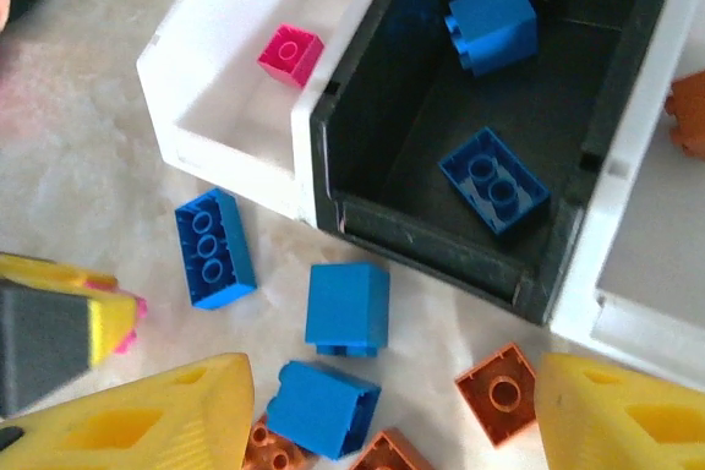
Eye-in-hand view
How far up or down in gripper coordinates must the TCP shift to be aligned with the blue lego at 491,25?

Up by 4.4 cm.

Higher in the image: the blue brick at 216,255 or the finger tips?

The blue brick at 216,255.

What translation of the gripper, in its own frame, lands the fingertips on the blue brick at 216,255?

Left by 10.1 cm, down by 7.8 cm, forward by 16.6 cm.

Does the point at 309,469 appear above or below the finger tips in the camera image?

Below.

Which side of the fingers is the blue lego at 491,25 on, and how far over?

Right by 5.2 cm.

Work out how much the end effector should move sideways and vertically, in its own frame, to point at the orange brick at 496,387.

Right by 4.5 cm, down by 9.3 cm.

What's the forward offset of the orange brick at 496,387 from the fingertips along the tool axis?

About 8.2 cm.

